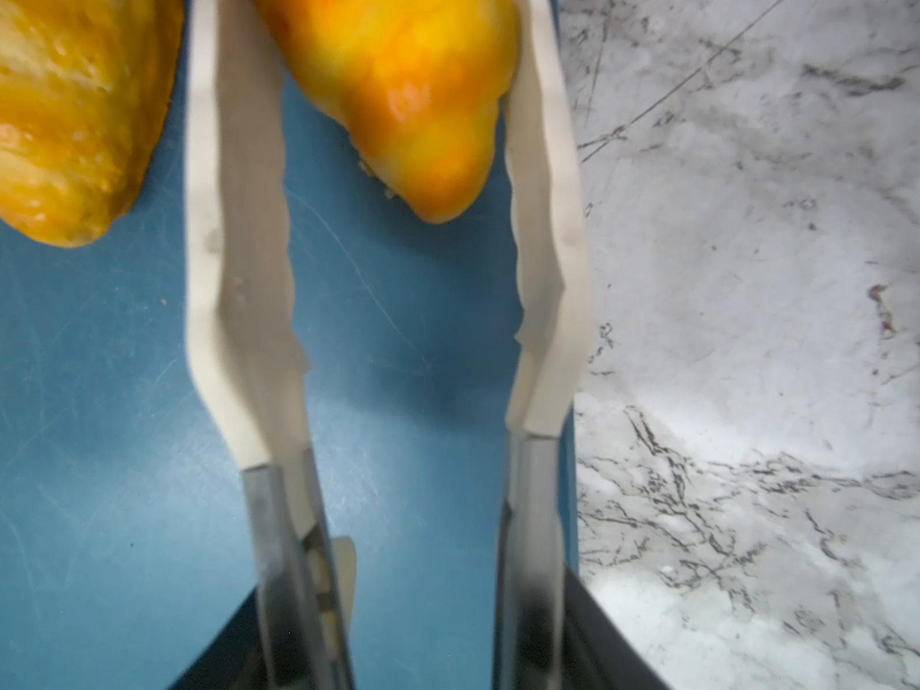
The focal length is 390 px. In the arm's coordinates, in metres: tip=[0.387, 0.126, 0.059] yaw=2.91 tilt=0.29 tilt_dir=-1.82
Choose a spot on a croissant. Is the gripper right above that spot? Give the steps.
Croissant: pixel (37, 84)
Where the gripper would land: (417, 467)
Gap right in the image ≈ -0.080 m
Gap up in the image ≈ 0.100 m
Image right, in the arm's axes = (cos(yaw), sin(yaw)) = (cos(2.91), sin(2.91)) = (-0.973, 0.230)
Image up, in the arm's axes = (-sin(yaw), cos(yaw)) = (-0.230, -0.973)
Move = gap right × image right + gap up × image up = -0.080 × (-0.973, 0.230) + 0.100 × (-0.230, -0.973) = (0.055, -0.116) m
Target = tip + move = (0.387, 0.126) + (0.055, -0.116) = (0.442, 0.010) m
Distance to move = √(0.055² + (-0.116)²) = 0.128 m
Lined up (within 0.02 m)? 0.128 ≥ 0.02, so no
